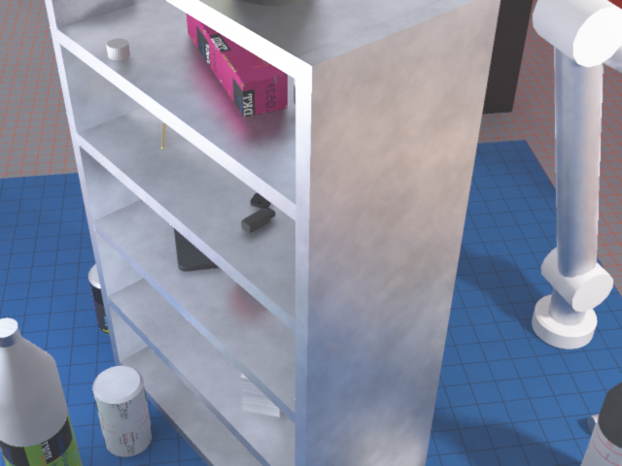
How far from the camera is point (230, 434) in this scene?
121.3cm

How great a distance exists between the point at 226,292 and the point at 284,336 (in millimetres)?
100

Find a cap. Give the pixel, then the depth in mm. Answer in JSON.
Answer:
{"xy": [118, 49], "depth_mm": 905}

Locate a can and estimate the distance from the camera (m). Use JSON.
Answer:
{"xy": [122, 411], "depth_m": 1.136}

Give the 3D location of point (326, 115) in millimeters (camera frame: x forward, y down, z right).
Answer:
(665, -91, 12)

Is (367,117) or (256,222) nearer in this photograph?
(367,117)

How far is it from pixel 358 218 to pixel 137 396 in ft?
1.69

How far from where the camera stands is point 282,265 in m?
0.87

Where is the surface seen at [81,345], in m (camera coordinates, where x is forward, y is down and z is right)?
(1.364, 0.177, -0.362)

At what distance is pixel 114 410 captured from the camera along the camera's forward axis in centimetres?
113.3

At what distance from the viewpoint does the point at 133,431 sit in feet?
3.84

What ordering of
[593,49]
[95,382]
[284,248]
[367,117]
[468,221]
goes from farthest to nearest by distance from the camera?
[468,221], [95,382], [593,49], [284,248], [367,117]

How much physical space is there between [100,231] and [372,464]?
1.504 feet

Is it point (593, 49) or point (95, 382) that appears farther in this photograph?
point (95, 382)

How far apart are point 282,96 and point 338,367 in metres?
0.28

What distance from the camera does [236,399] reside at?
1087mm

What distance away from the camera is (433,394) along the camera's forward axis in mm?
1065

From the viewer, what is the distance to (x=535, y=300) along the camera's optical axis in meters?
1.46

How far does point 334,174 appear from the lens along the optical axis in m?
0.71
